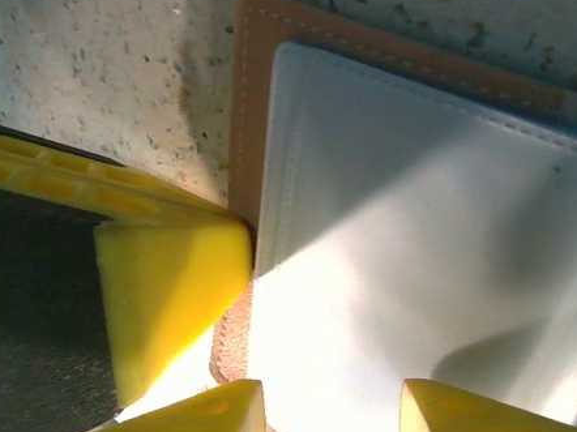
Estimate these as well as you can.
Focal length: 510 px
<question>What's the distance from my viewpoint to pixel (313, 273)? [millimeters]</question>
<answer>106 millimeters.</answer>
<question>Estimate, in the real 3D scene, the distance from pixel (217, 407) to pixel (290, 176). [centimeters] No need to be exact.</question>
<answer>4 centimeters.</answer>
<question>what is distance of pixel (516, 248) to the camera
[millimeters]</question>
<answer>76 millimeters.</answer>
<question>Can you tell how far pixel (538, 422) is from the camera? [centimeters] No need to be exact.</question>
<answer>7 centimeters.</answer>
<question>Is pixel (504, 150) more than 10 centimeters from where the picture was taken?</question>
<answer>No.</answer>
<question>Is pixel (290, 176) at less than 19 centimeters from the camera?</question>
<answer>Yes.</answer>
